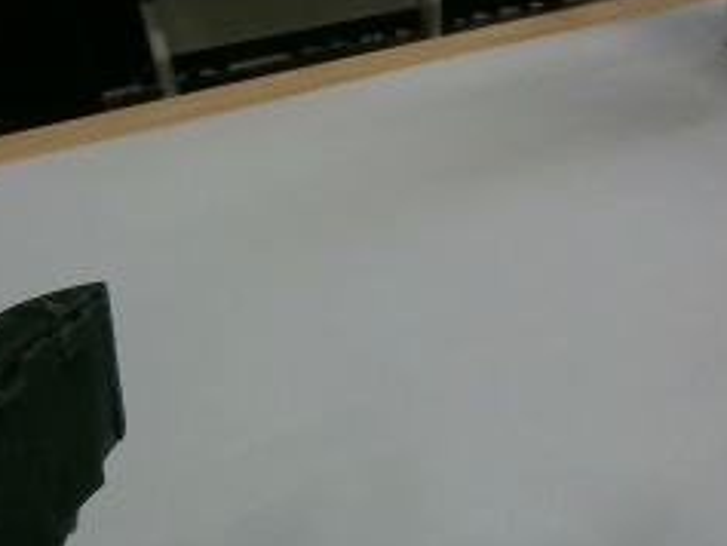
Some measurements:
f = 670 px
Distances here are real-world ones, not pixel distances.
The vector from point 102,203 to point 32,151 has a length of 0.130 metres.
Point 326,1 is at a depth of 1.753 metres.
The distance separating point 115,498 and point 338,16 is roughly 1.767 metres.
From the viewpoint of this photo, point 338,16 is 1.794 metres away.
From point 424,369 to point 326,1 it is 1.699 metres.
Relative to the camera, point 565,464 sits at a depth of 0.194 metres.
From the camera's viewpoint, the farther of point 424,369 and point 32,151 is point 32,151.
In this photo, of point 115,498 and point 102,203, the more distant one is point 102,203.
